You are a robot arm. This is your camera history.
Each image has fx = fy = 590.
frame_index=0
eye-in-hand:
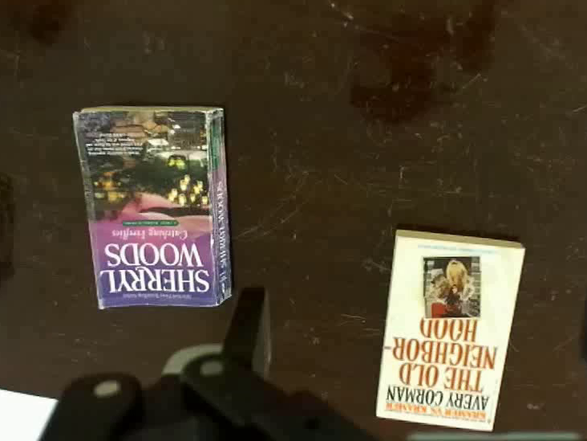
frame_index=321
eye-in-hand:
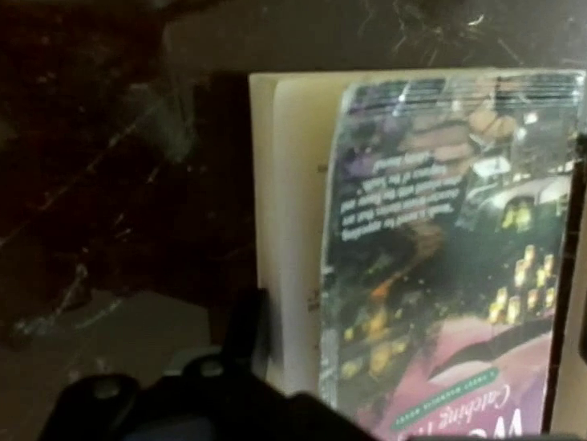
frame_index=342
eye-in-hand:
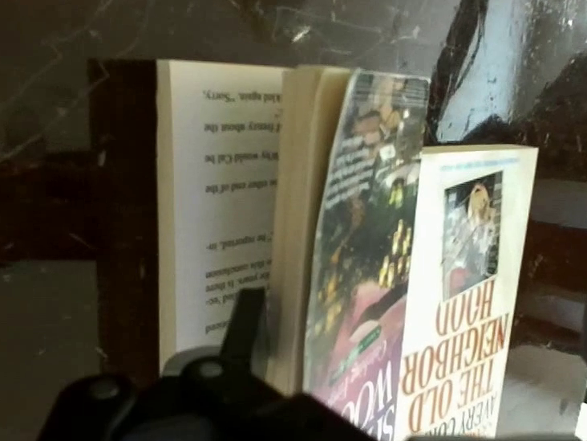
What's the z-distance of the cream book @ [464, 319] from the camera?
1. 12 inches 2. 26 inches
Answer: 1. 12 inches
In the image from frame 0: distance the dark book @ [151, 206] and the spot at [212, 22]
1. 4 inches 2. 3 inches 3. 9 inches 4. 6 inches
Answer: 4. 6 inches
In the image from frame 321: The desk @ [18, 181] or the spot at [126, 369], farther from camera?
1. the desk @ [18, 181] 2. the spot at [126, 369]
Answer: 2. the spot at [126, 369]
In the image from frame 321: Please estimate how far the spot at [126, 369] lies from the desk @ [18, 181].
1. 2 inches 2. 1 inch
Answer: 1. 2 inches
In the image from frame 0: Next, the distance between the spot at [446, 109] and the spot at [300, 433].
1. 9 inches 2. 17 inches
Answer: 2. 17 inches
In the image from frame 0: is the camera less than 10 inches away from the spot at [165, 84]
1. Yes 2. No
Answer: 2. No
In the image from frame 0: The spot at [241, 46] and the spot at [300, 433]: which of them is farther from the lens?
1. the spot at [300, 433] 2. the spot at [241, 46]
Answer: 2. the spot at [241, 46]
